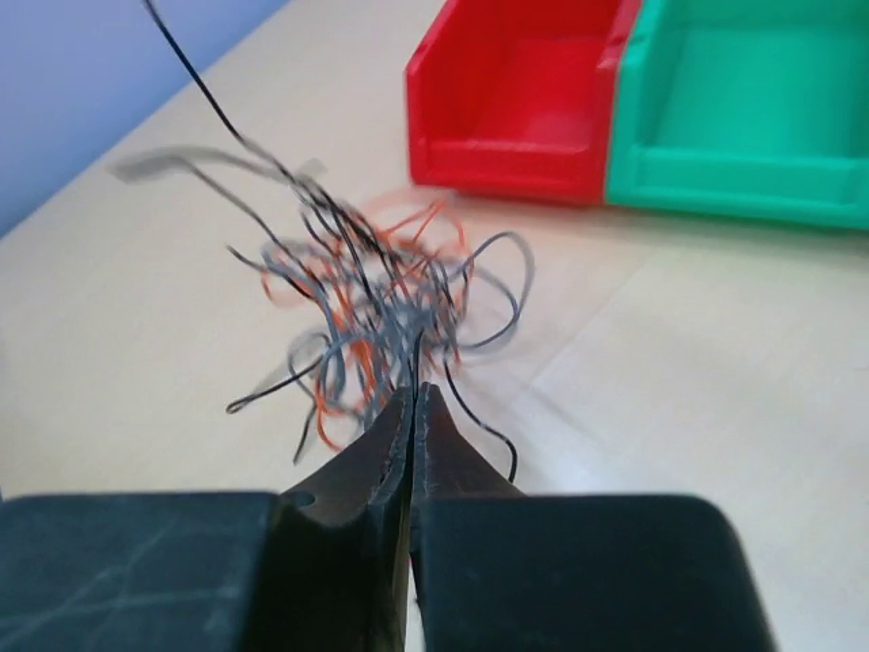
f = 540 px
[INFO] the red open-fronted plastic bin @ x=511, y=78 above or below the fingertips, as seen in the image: above
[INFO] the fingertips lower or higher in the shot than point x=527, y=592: higher
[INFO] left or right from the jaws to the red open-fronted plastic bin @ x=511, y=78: right
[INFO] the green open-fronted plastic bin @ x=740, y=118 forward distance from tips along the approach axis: 20.7 centimeters
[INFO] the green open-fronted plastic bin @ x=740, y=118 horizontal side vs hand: right
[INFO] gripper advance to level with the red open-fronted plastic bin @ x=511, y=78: 30.4 centimeters
